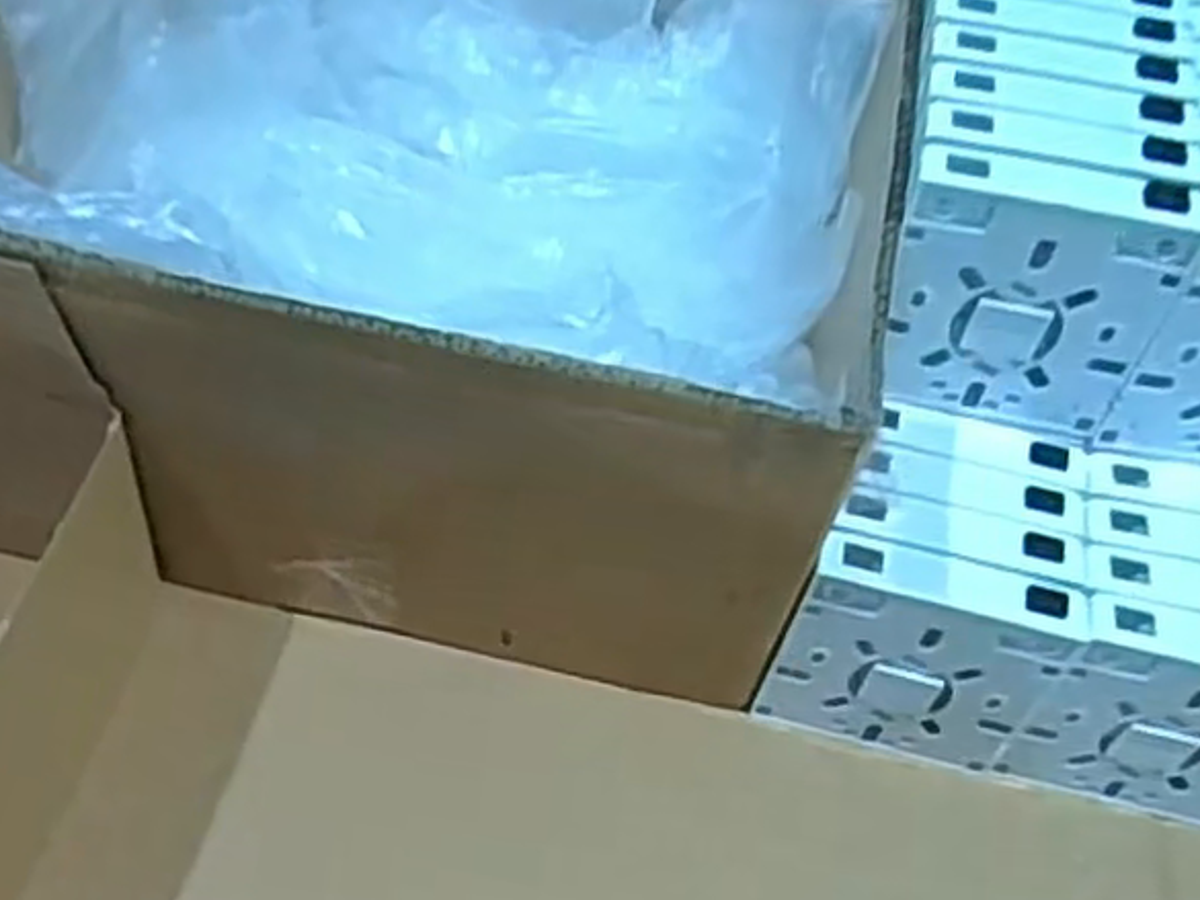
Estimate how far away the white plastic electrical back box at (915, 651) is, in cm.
45.6
